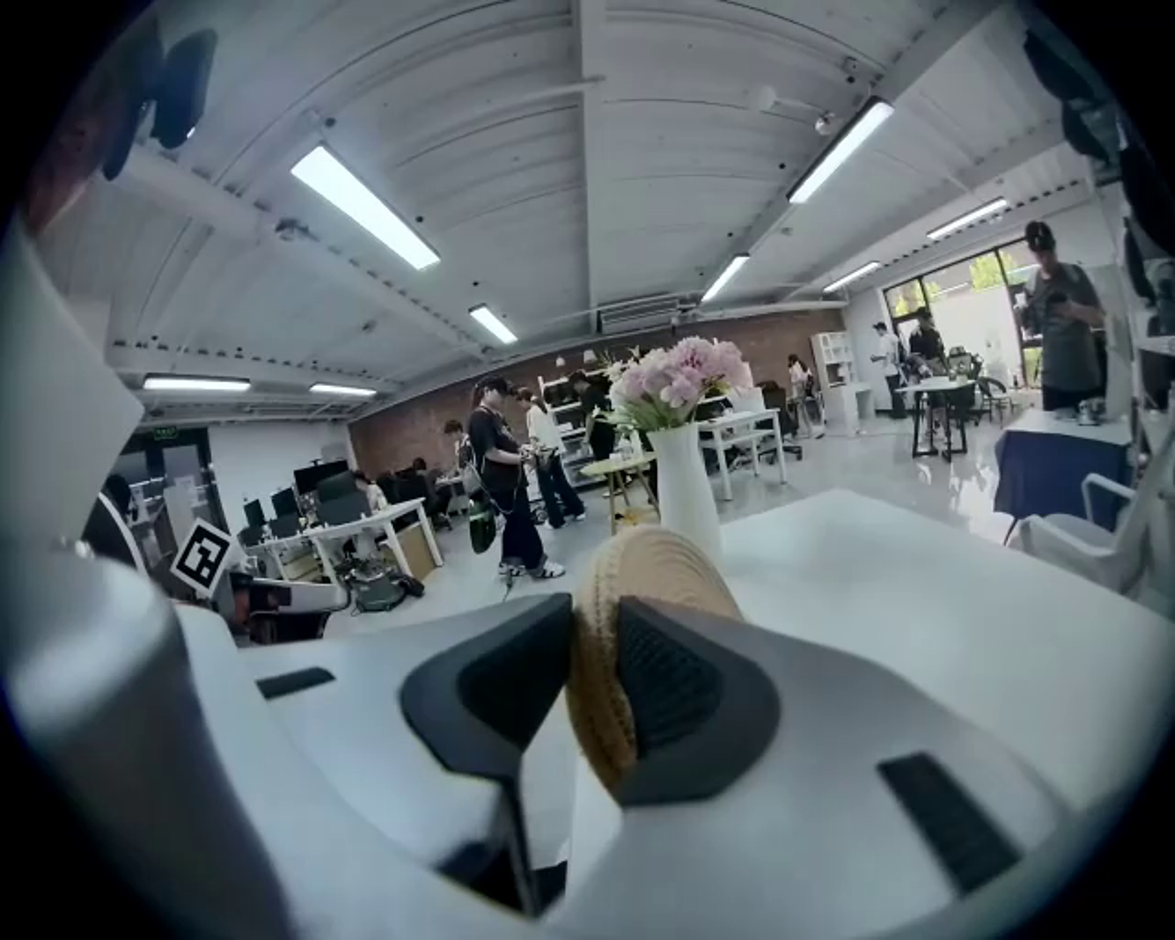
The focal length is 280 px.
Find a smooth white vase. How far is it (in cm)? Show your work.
Pixel: (683, 487)
Endpoints: (657, 500), (712, 491)
Apparent span = √((712 − 657)² + (500 − 491)²) = 56 px
Physical span ≈ 8.2 cm
Depth = focal length × physical span / apparent span = 280 × 8.2 / 56 = 41.0 cm
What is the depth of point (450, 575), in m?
2.405
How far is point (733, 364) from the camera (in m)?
0.308
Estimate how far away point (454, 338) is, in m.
3.565
